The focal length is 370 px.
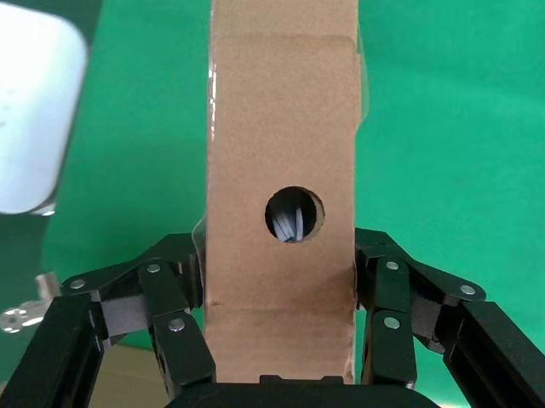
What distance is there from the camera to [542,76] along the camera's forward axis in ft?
1.437

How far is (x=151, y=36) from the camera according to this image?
40.8 centimetres

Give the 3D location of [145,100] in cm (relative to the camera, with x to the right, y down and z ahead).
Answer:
(-14.0, -11.3, 40.3)

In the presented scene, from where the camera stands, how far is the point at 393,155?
425mm

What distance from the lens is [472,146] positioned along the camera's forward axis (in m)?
0.428

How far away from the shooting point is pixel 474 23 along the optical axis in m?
0.437

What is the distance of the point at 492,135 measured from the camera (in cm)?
42.9

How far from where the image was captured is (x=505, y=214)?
0.425 m

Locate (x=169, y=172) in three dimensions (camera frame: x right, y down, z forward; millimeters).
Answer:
(-112, -34, 399)

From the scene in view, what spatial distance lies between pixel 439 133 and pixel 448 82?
0.198ft

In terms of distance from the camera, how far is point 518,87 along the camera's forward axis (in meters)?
0.435

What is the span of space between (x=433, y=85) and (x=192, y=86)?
273 millimetres

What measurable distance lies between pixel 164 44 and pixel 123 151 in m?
0.127

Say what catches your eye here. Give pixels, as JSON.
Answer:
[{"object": "cardboard box", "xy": [281, 128]}]

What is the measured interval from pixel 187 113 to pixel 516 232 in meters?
0.391
